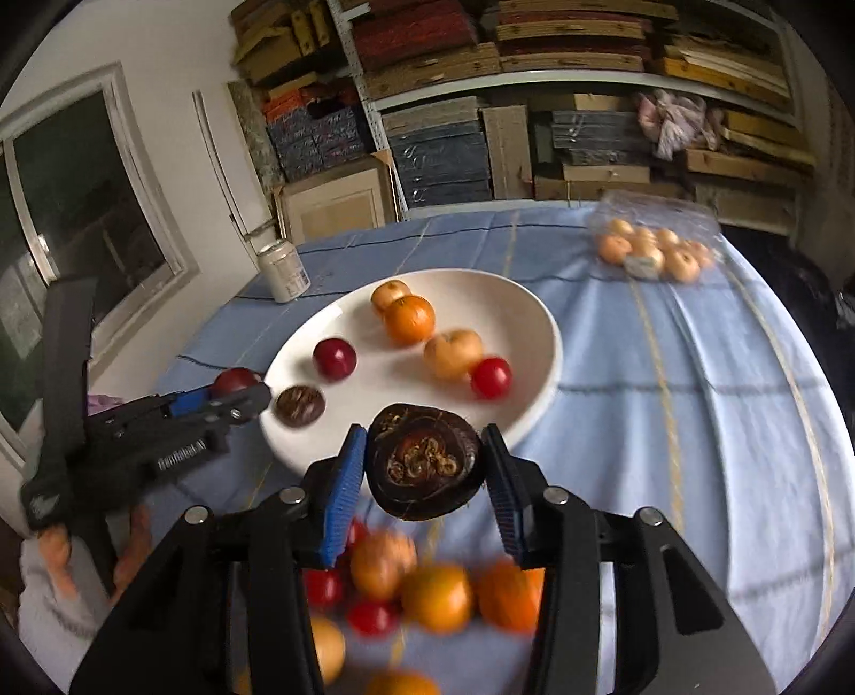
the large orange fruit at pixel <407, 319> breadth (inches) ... 1.8
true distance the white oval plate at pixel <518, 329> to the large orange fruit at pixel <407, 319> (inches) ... 3.8
